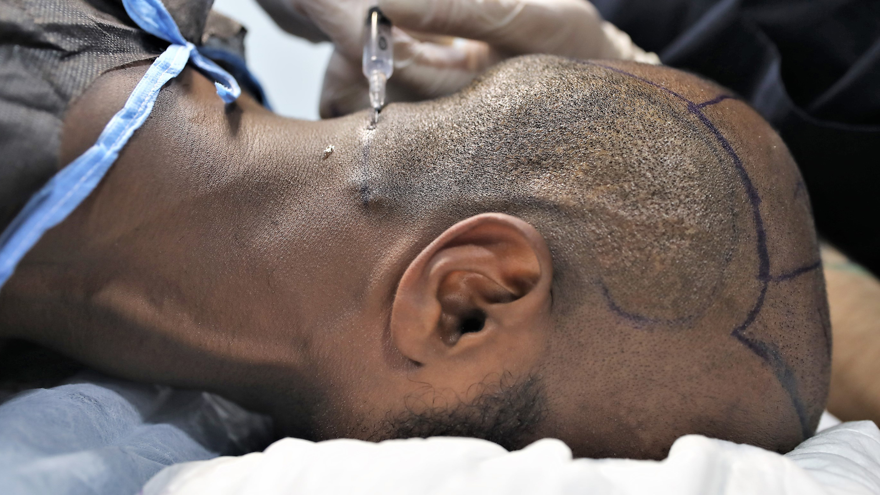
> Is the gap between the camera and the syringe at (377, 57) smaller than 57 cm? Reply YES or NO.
YES.
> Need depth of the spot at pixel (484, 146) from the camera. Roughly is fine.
About 24 cm.
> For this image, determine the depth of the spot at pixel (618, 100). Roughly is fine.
About 24 cm.
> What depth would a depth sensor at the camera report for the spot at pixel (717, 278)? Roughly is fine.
About 23 cm.
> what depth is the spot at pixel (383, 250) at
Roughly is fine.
About 24 cm.
